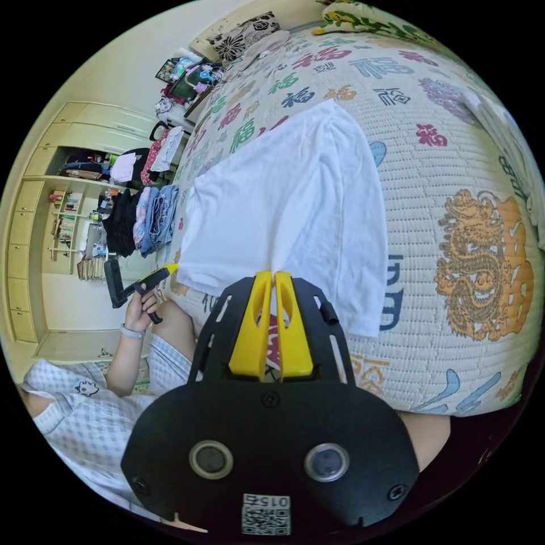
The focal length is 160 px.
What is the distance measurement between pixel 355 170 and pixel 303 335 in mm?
202

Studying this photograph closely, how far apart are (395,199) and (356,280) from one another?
103 mm

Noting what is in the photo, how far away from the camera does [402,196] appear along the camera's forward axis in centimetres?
12.6

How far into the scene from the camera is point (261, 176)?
0.796 ft

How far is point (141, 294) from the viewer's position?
0.315m

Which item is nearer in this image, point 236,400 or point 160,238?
point 236,400

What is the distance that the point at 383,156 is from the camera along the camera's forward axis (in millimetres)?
134

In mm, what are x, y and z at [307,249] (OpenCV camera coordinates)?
(45, -31, 190)

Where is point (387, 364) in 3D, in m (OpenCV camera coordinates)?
(0.122, 0.094, 0.124)

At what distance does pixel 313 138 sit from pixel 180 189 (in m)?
0.614

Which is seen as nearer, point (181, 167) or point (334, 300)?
point (334, 300)

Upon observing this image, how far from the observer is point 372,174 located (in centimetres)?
14.5

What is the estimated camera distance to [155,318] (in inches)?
13.52

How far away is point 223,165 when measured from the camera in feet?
0.991

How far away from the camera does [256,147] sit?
243mm

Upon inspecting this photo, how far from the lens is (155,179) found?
1.062 m

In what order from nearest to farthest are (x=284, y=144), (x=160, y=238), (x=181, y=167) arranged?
(x=284, y=144), (x=160, y=238), (x=181, y=167)

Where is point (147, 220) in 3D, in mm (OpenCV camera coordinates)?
(-477, -208, 484)

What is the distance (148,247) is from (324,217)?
0.652m

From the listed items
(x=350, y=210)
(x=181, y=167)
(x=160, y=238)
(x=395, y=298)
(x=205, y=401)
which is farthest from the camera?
(x=181, y=167)

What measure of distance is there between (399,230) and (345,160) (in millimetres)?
115

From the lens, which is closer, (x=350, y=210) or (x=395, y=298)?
(x=395, y=298)

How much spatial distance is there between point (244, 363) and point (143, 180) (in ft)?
5.834
